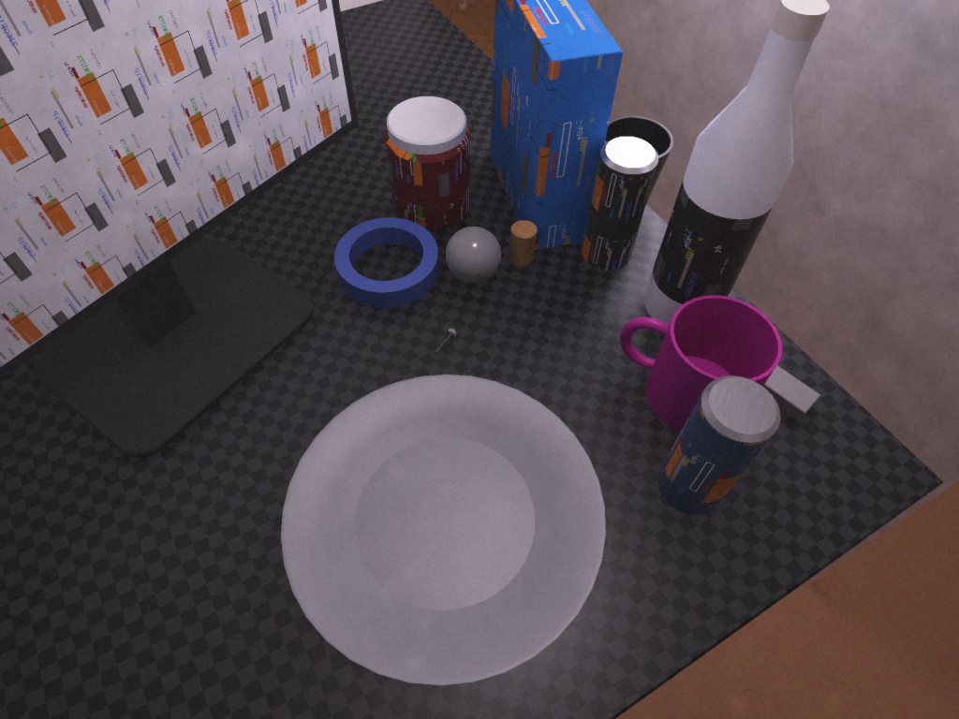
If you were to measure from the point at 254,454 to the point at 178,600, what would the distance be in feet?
0.416

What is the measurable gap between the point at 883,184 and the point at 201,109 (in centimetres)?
78.1

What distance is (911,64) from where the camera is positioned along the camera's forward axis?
727 mm

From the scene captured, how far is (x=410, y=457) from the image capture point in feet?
1.838

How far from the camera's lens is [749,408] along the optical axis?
441 millimetres

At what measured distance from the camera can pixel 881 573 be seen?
1307 millimetres

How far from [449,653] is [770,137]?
43.7 centimetres

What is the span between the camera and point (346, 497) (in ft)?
1.755

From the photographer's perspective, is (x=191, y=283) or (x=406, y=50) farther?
(x=406, y=50)

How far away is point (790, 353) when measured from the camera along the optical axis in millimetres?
634

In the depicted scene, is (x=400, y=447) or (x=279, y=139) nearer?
(x=400, y=447)

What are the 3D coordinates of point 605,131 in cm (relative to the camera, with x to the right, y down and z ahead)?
(11.6, -21.0, 60.3)

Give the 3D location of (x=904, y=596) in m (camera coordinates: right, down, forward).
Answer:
(0.832, 0.465, 1.281)

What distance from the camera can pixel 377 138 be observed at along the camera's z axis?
2.685 feet

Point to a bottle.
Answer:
(735, 171)

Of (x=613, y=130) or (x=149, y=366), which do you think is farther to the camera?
(x=613, y=130)

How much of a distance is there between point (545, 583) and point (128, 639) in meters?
0.308

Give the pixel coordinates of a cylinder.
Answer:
(523,242)

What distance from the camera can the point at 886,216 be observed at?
0.828 metres
